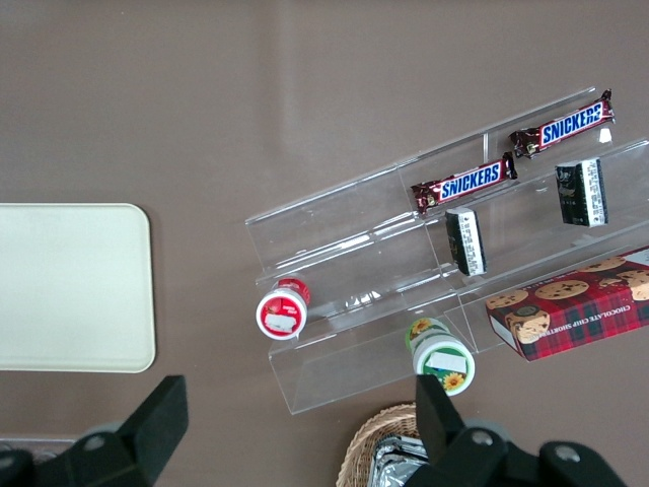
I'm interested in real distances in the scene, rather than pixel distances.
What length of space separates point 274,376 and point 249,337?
0.238 ft

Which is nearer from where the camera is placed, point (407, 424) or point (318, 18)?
point (318, 18)

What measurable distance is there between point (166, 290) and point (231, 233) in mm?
131

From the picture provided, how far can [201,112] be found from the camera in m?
0.568

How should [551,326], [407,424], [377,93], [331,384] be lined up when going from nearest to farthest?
[551,326] < [331,384] < [377,93] < [407,424]

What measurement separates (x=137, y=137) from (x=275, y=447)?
1.668ft

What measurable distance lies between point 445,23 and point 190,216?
1.453ft

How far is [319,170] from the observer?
57.0cm

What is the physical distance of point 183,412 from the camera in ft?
0.457

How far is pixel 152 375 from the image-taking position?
2.029 feet

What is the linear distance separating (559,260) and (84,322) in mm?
698

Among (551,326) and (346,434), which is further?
(346,434)

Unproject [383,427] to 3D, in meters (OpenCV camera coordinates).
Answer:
(0.079, 0.280, 0.604)

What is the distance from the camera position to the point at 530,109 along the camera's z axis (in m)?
0.551

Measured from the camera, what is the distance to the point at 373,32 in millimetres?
548

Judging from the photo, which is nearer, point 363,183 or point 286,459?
point 363,183

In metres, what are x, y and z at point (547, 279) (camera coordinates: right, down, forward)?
(0.250, 0.045, 0.467)

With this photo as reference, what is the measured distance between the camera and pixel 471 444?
9.7 centimetres

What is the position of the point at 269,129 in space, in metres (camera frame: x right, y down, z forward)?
(-0.087, -0.157, 0.567)

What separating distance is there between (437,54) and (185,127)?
364 mm

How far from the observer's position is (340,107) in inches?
22.04

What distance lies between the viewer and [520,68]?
1.795 feet

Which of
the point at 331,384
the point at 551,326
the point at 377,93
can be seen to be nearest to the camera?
the point at 551,326
